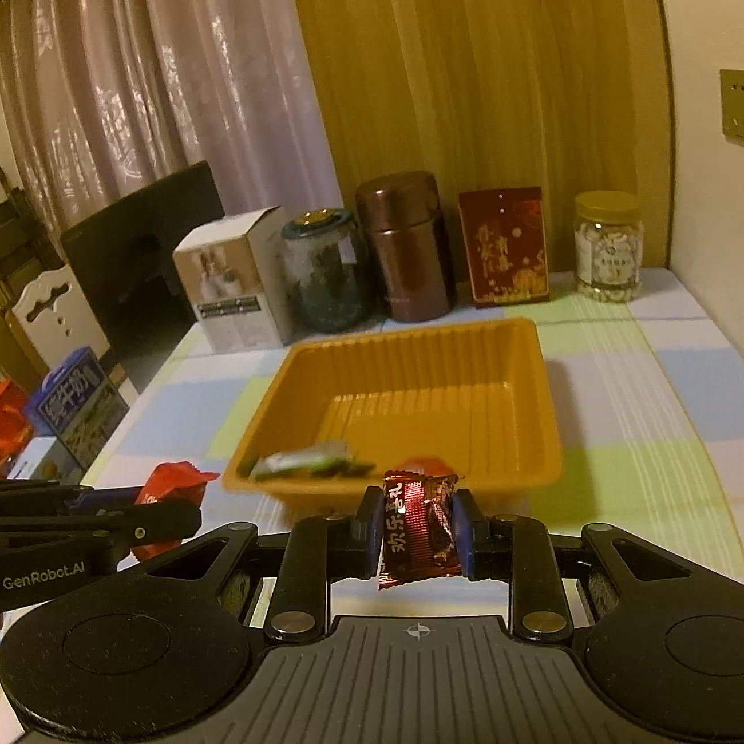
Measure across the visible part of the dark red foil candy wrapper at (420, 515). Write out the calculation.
Actual span ≈ 3.4 cm
Edge pixels: (420, 474), (420, 580)
Span in pixels = 580 − 474 = 106 px
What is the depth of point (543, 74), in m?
0.434
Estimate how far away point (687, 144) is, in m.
0.431
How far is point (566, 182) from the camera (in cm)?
53.5
